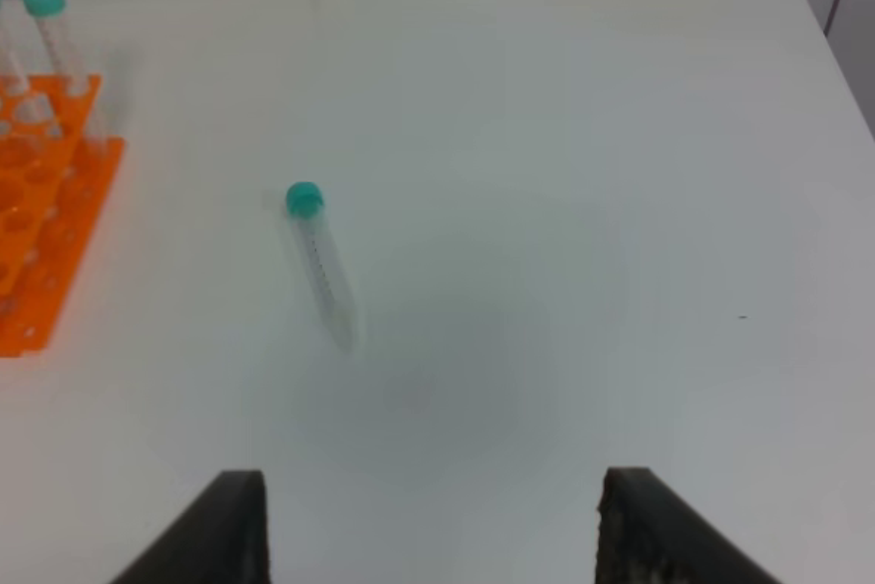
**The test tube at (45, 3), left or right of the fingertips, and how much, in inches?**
4.3 in to the left.

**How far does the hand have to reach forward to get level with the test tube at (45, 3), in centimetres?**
20.1 cm.

